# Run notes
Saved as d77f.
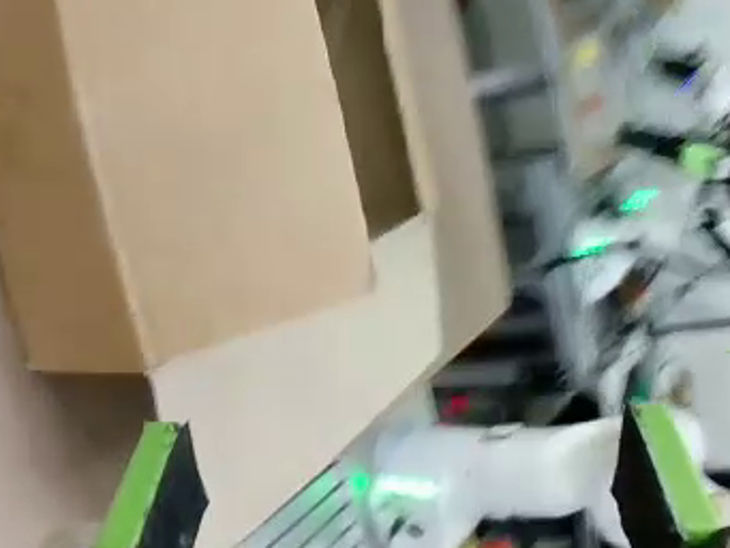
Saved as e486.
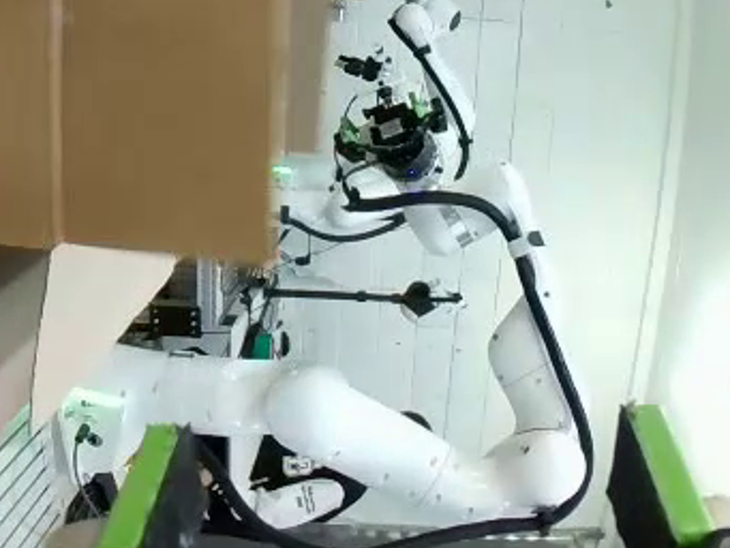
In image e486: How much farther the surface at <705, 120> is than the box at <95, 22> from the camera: 115 inches.
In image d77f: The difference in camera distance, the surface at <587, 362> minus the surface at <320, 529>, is 39 inches.
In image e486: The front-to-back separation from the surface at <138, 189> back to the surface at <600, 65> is 120 inches.
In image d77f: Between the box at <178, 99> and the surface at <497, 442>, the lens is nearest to the box at <178, 99>.
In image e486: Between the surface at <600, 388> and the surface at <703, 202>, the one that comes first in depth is the surface at <703, 202>.
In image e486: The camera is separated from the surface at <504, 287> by 144 inches.
